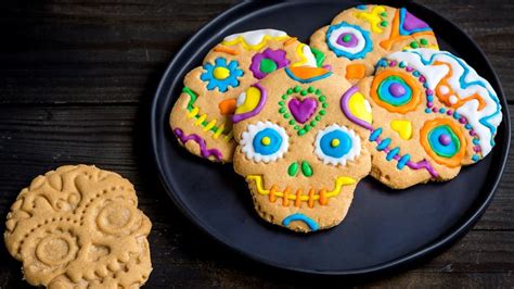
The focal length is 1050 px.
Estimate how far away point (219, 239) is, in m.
0.577
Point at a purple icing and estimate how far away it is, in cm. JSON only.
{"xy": [200, 142], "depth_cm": 60.3}
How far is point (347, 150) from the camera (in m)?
0.578
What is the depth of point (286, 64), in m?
0.618
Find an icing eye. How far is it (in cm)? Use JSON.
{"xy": [336, 145], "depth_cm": 57.8}
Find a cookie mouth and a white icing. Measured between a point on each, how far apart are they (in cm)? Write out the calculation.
Cookie mouth: at (299, 191), depth ≈ 57.9 cm
White icing: at (457, 88), depth ≈ 60.2 cm
Difference in the image plane ≈ 10.8 cm
Depth difference = 60.2 - 57.9 = 2.3 cm
Distance = √(difference in the image plane² + depth difference²) = √(10.8² + 2.3²) = 11.0 cm
